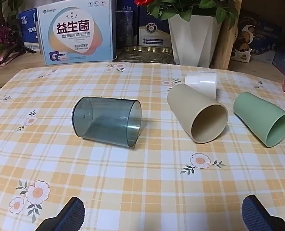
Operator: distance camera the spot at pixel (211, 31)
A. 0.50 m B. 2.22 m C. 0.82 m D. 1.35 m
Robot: A
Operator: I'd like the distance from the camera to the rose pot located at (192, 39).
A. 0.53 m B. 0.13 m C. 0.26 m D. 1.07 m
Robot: A
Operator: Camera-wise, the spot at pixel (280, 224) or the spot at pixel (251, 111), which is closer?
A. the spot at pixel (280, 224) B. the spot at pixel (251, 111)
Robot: A
